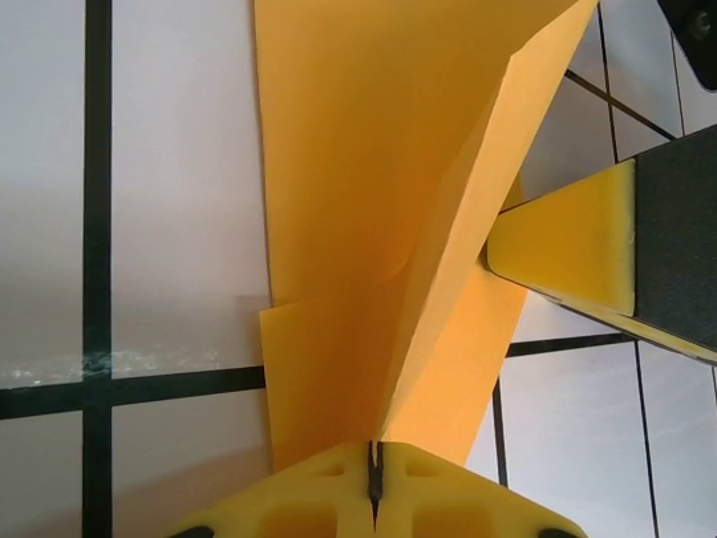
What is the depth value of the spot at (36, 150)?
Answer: Roughly 7.6cm from the viewpoint.
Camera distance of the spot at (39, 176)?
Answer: It's about 7.6cm away.
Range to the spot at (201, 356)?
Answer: I'd say 8.8cm.
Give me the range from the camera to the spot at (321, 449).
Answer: The camera is 10.1cm from the spot at (321, 449).
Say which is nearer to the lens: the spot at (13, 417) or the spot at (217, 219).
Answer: The spot at (13, 417) is closer.
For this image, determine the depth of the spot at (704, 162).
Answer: Roughly 11.2cm from the viewpoint.
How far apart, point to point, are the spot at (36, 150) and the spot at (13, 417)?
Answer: 3.7cm or so.
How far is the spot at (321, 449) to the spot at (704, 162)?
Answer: It's about 10.1cm.
